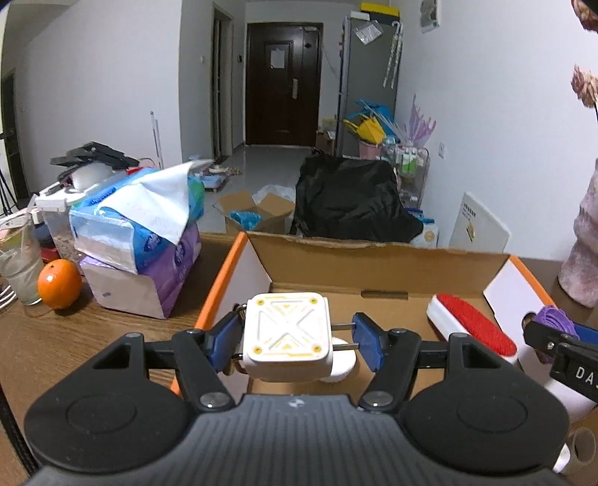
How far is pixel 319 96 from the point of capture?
384.0 centimetres

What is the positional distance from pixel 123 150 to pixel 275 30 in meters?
2.915

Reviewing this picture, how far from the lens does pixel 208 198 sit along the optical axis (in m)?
2.366

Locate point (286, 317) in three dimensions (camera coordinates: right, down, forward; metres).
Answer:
(-0.006, 0.032, 0.128)

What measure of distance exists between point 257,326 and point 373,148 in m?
2.312

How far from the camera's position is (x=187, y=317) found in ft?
0.879

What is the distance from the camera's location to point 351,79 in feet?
7.419

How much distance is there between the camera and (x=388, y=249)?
0.920 feet

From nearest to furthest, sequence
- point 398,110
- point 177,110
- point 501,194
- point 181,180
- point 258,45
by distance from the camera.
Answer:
point 181,180 < point 501,194 < point 177,110 < point 398,110 < point 258,45

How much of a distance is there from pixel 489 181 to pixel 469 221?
22.0 centimetres

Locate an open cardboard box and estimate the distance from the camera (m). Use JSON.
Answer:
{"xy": [374, 262], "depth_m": 0.290}

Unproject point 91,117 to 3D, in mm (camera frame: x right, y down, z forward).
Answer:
(-2086, -1330, 2004)

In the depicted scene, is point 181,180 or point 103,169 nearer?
point 181,180

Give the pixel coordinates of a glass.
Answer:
[19,262]

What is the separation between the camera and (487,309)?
0.286 m

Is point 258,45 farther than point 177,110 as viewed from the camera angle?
Yes

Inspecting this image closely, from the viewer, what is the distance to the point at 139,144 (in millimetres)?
2190

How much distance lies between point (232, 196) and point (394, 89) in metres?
1.877

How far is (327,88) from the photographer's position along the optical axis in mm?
3761

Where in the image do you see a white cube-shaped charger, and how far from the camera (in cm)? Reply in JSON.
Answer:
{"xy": [288, 335], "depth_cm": 12.1}
